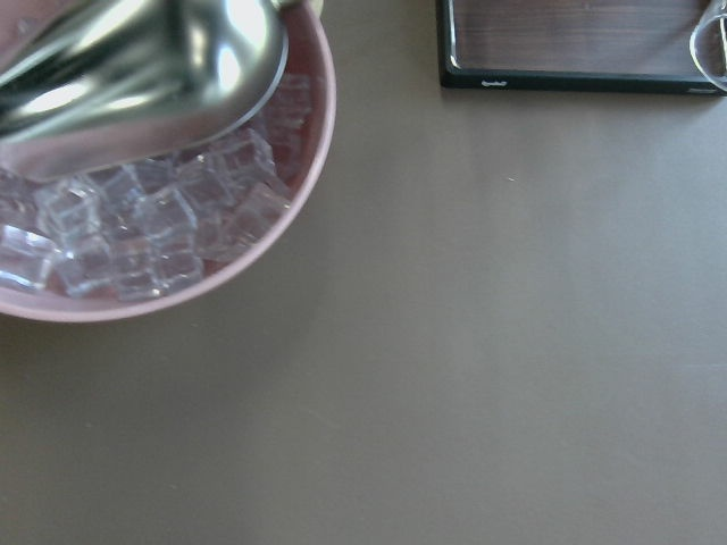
[request] distance camera pixel (345,493)
[reply] 293 mm
[request] depth of pixel (242,196)
[reply] 253 mm
[request] Distance between pixel (546,285) and pixel (550,523) please
[reply] 139 mm
